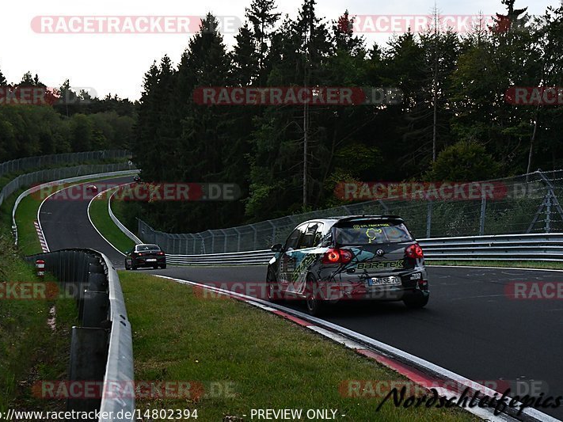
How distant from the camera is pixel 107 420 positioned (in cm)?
261

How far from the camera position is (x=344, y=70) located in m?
55.0

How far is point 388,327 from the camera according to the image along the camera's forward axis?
28.3 ft

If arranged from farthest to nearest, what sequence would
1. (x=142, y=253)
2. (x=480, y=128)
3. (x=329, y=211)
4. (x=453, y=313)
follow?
(x=480, y=128)
(x=142, y=253)
(x=329, y=211)
(x=453, y=313)

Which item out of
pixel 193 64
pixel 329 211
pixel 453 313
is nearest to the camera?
pixel 453 313

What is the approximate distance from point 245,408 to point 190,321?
15.7ft

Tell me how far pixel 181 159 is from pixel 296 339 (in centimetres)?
6127

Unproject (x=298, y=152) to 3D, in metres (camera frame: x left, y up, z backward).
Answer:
(-1.30, 4.57, -50.23)

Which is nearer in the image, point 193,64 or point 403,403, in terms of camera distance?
point 403,403

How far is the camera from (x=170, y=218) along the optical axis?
237 feet

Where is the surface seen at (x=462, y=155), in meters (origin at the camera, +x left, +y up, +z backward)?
(-10.24, 3.14, -36.37)

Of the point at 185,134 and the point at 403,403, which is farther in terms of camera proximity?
the point at 185,134

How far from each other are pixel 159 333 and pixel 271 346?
1990 mm

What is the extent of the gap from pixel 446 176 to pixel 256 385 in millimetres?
33068

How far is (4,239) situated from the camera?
20.9m

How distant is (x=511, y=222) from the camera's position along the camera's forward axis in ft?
59.1

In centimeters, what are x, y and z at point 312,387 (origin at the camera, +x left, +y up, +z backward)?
(-26, -147, -537)

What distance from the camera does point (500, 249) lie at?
58.9 feet

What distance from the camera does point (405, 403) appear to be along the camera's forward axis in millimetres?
4831

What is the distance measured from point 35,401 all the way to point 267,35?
6737 centimetres

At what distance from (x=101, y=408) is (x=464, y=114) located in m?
50.2

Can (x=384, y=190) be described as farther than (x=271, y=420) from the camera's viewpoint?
Yes

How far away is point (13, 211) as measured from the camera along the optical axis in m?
67.9
